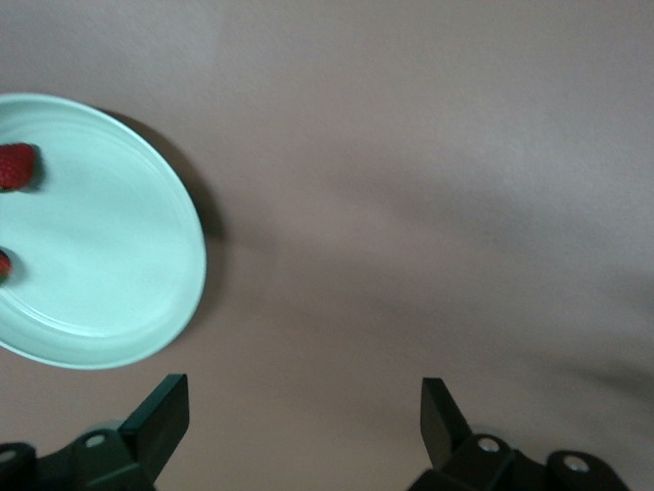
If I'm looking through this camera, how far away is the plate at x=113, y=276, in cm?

about 30.4 cm

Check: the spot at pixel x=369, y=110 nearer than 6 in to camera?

nope

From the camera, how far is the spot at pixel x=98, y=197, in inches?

about 11.2 in

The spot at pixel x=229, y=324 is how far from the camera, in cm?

about 32.5 cm

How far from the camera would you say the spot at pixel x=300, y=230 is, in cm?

about 30.1 cm

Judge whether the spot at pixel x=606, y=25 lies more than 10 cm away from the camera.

yep

